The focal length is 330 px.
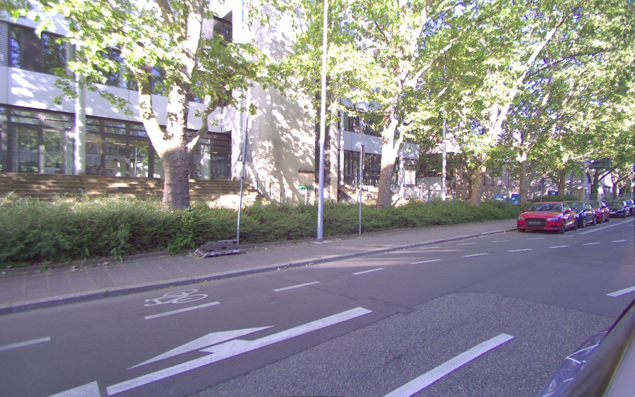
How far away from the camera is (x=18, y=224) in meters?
6.31

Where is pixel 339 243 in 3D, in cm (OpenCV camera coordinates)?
(82, 145, 1012)

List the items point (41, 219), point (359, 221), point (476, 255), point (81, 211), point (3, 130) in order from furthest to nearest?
point (3, 130) > point (359, 221) > point (476, 255) > point (81, 211) > point (41, 219)

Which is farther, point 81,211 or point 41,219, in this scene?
point 81,211

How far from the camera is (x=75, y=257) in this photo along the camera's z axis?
6.68 m

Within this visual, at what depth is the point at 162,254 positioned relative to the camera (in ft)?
24.9

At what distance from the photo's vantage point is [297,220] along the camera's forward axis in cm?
1080

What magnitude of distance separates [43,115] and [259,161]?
13570 millimetres

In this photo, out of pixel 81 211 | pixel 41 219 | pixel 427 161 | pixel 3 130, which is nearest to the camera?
pixel 41 219

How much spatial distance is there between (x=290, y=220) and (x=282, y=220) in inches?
11.6

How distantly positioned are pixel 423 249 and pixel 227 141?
650 inches

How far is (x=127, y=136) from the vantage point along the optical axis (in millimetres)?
18748

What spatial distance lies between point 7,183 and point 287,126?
12.8 metres

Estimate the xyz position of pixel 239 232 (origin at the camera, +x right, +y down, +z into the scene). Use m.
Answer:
(-2.02, 0.99, 9.01)

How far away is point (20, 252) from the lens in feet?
20.1

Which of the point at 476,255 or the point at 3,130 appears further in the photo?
the point at 3,130

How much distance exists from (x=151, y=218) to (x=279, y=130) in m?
12.5

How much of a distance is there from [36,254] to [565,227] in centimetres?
1843

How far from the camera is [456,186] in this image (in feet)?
158

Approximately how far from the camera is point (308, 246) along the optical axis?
375 inches

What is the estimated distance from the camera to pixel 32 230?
6168mm

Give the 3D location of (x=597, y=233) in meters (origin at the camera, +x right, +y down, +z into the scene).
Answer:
(11.96, 1.59, 13.83)
